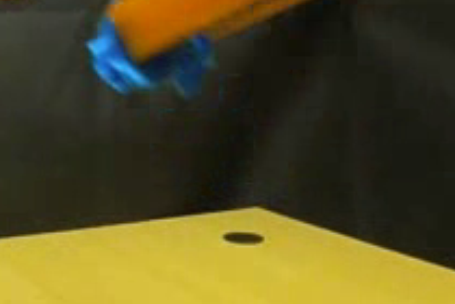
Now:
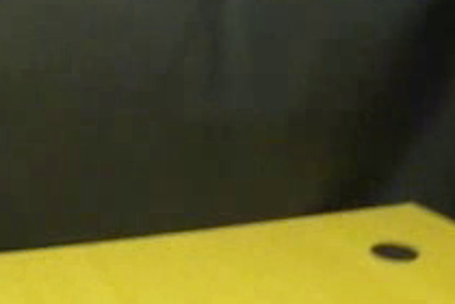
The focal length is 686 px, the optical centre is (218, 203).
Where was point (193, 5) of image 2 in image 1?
[72, 40]
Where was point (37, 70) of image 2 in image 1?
out of view
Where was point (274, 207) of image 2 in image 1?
[142, 209]
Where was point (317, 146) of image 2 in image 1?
[176, 157]
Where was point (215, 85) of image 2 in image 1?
[91, 106]
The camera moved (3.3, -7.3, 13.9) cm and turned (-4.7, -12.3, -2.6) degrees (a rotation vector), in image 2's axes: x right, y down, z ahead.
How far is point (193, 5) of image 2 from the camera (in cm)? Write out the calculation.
Same point in image 1: (72, 40)
Lens distortion: too large to triangulate
Estimated depth ≈ 68.8 cm
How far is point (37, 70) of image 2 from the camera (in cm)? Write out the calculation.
Same point in image 1: out of view, so can't triangulate
Estimated depth ≈ 63.4 cm
